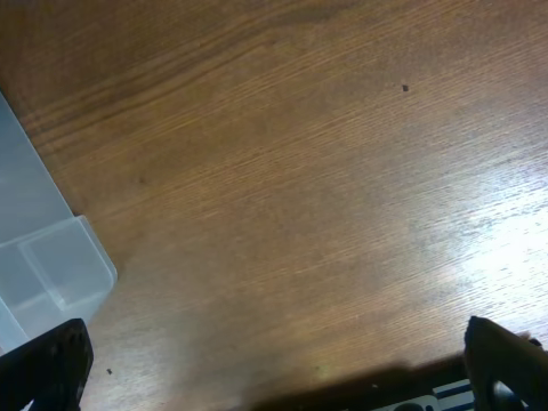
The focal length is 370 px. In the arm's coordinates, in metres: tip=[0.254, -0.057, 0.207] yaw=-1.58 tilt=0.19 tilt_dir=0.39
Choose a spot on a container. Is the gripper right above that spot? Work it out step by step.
Container: at (13, 272)
Going straight down, the gripper lands at: (290, 180)
Gap right in the image ≈ -0.219 m
Gap up in the image ≈ -0.070 m
Image right, in the arm's axes = (cos(yaw), sin(yaw)) = (cos(-1.58), sin(-1.58)) = (-0.009, -1.000)
Image up, in the arm's axes = (-sin(yaw), cos(yaw)) = (1.000, -0.009)
Move = gap right · image right + gap up · image up = -0.219 · (-0.009, -1.000) + (-0.070) · (1.000, -0.009) = (-0.068, 0.220) m
Goal = tip + move = (0.254, -0.057) + (-0.068, 0.220) = (0.186, 0.163) m
Length of the move = √((-0.068)² + 0.220²) = 0.230 m
Lined up (within 0.02 m)? 0.230 ≥ 0.02, so no
